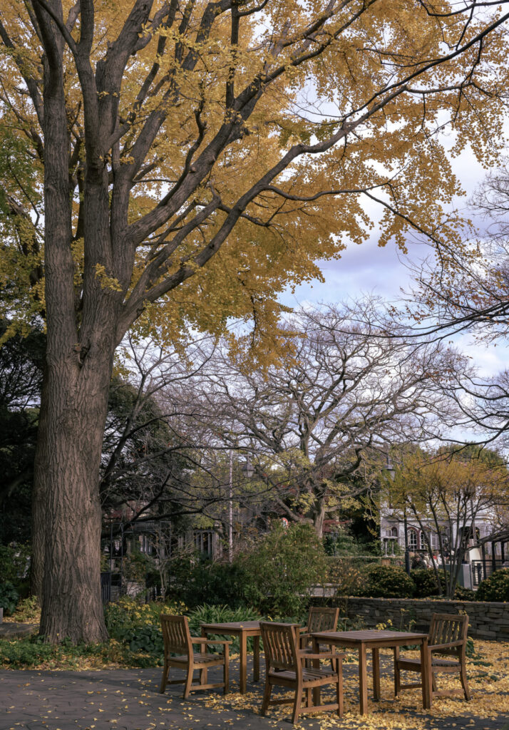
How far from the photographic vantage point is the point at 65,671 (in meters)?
8.34

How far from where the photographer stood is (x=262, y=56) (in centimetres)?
932

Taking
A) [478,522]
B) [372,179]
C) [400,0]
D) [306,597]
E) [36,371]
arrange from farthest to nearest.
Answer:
1. [478,522]
2. [36,371]
3. [306,597]
4. [372,179]
5. [400,0]

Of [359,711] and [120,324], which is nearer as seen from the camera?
[359,711]

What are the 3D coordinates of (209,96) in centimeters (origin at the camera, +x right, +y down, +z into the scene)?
(-60, -362, 903)

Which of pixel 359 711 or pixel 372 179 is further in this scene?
pixel 372 179

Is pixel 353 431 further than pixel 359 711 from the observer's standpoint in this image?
Yes

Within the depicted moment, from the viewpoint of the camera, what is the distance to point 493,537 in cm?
1817

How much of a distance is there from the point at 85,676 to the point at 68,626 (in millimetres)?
1224

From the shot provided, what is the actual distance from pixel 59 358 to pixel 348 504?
13.2 m

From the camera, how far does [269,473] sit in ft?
68.2

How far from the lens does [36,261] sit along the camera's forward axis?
43.3 feet

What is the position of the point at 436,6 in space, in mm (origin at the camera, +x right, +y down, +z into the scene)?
(2307, -4546, 8484)

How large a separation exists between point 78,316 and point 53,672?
5.90 metres

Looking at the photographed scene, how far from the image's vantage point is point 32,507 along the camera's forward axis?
13.1 meters

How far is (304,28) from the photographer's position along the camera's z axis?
10.7 metres

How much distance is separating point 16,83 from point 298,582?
11.9 meters

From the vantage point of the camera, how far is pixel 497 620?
42.0 ft

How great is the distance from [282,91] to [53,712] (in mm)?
8794

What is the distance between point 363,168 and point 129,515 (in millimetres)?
15564

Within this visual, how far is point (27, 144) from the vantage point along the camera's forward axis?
12734mm

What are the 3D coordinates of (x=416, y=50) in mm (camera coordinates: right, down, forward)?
(2387, -4632, 9859)

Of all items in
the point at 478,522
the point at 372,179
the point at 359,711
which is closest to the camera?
the point at 359,711
